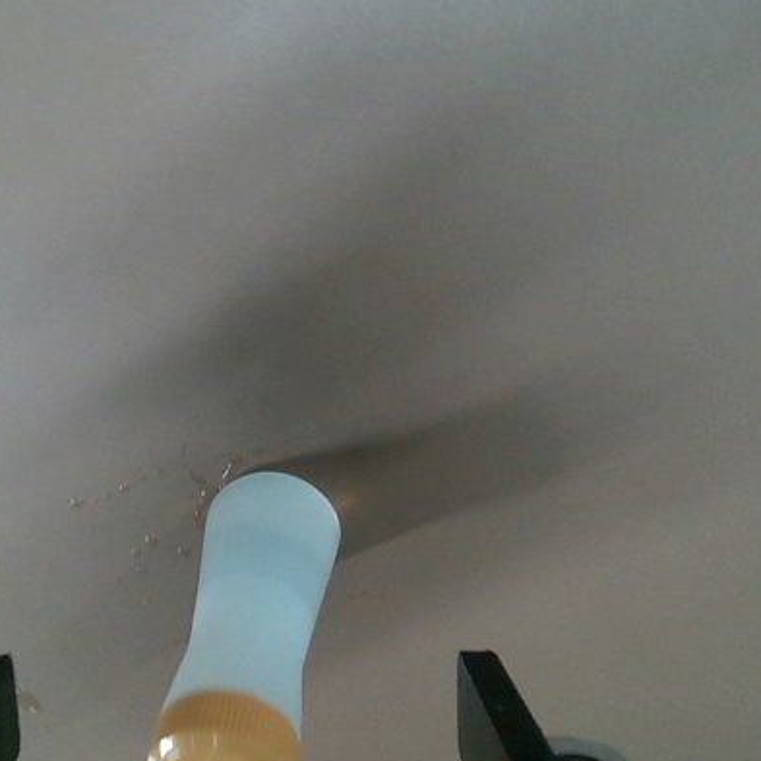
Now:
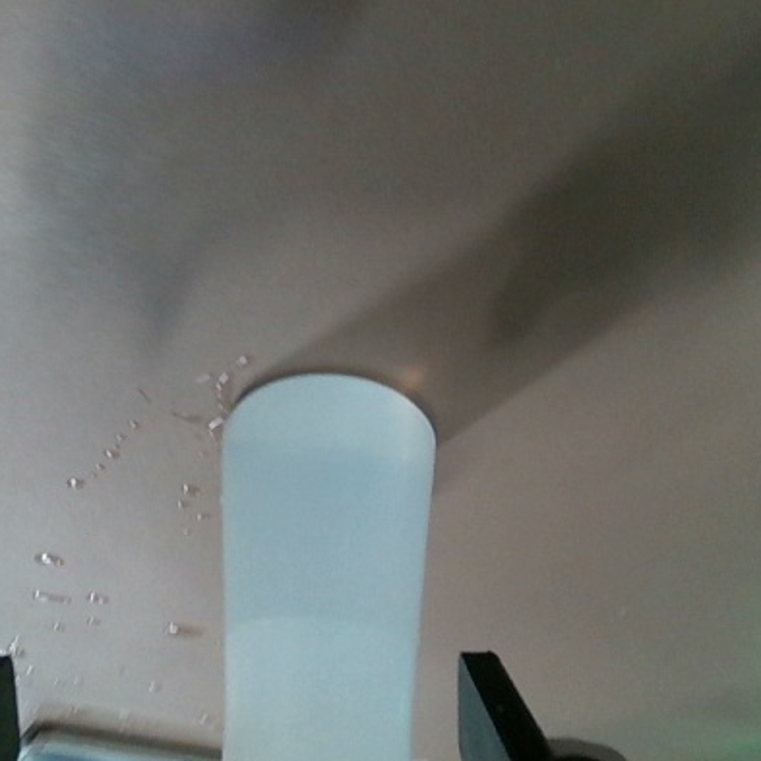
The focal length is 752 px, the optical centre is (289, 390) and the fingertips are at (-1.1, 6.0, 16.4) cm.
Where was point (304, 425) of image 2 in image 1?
[278, 503]
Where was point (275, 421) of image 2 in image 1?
[259, 497]
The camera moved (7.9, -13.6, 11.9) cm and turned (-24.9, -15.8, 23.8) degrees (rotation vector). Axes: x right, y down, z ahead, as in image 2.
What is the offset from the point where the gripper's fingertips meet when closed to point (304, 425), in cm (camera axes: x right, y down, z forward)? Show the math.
Same point in image 1: (278, 503)
Lens distortion: small
With the camera's turn undone = (278, 503) rotated by (24.9, 15.8, -23.8) degrees = (469, 123)
Shift in y = 123 - 425 = -302 px
Pixels from centre = 123 - 390 = -267 px
Depth = (focal length · move down - pixels from centre · move ahead) / shift = (752 · (-13.6) - (-267) · 11.9) / (-302) = (-10227.2 - (-3177.3)) / (-302) = -7049.9 / (-302) = 23.3 cm
Right of the camera = (x - centre x) · depth / focal length = (304 - 289) · 23.3 / 752 = 0.5 cm
Down from the camera = (y - centre y) · depth / focal length = (425 - 390) · 23.3 / 752 = 1.1 cm
Offset = (right, down, depth) - fingertips = (0.5, 1.1, 23.3) - (-1.1, 6.0, 16.4) = (1.6, -4.9, 6.9) cm
Between the fingers? no
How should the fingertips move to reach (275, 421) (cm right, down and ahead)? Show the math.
Same point in image 1: (259, 497)
Lens distortion: small
With the camera's turn undone = (259, 497) rotated by (24.9, 15.8, -23.8) degrees = (447, 126)
Shift in y = 126 - 421 = -295 px
Pixels from centre = 126 - 390 = -264 px
Depth = (focal length · move down - pixels from centre · move ahead) / shift = (752 · (-13.6) - (-264) · 11.9) / (-295) = (-10227.2 - (-3141.6)) / (-295) = -7085.6 / (-295) = 24.0 cm
Right of the camera = (x - centre x) · depth / focal length = (275 - 289) · 24.0 / 752 = -0.4 cm
Down from the camera = (y - centre y) · depth / focal length = (421 - 390) · 24.0 / 752 = 1.0 cm
Offset = (right, down, depth) - fingertips = (-0.4, 1.0, 24.0) - (-1.1, 6.0, 16.4) = (0.7, -5.0, 7.6) cm
Between the fingers? no
